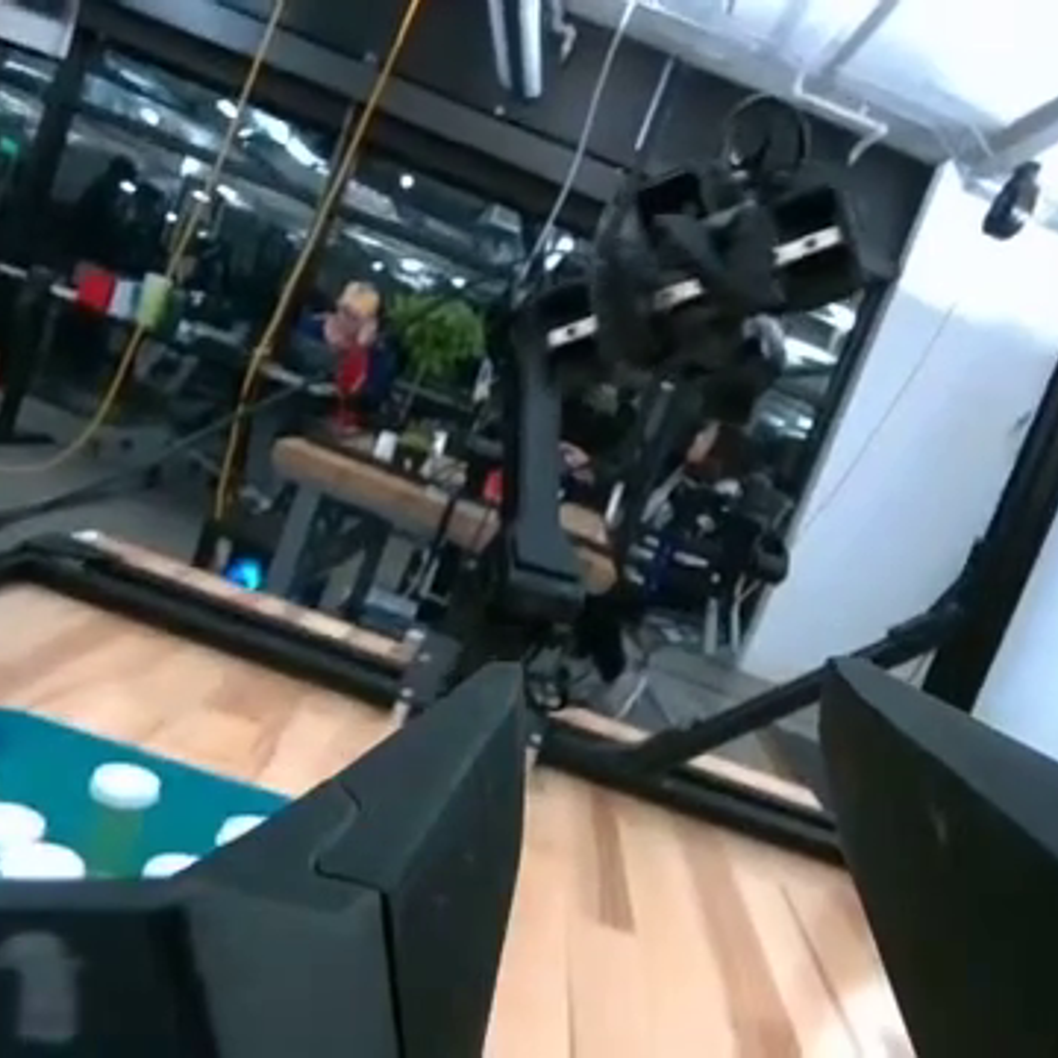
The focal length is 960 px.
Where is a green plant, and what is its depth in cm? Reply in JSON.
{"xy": [445, 327], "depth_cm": 285.4}
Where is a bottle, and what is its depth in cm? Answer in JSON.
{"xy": [124, 789], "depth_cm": 39.3}
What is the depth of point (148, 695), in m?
0.63
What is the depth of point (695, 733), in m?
0.79
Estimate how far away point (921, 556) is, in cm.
435.1
